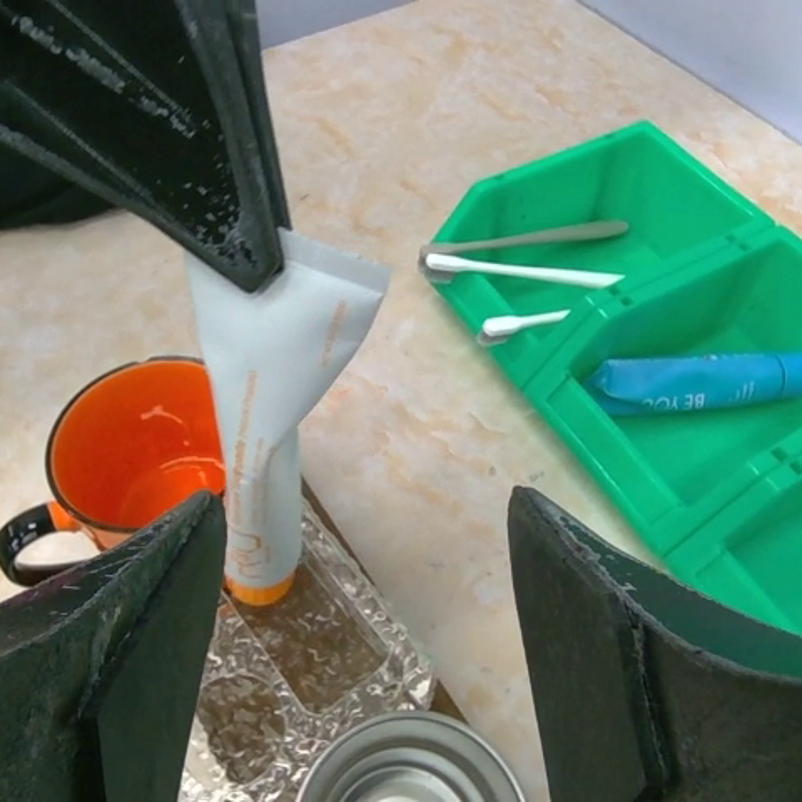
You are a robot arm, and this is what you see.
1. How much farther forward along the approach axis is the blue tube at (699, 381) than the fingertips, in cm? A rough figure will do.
20
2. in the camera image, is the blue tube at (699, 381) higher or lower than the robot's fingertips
higher
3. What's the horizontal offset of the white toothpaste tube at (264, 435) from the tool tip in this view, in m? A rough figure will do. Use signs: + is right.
-0.03
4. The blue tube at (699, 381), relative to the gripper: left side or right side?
right
